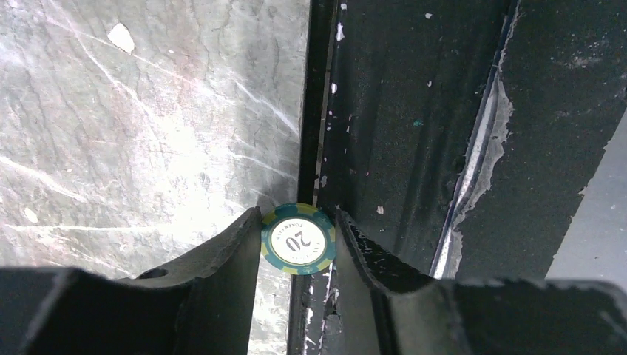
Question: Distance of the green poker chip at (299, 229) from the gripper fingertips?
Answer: approx. 8 mm

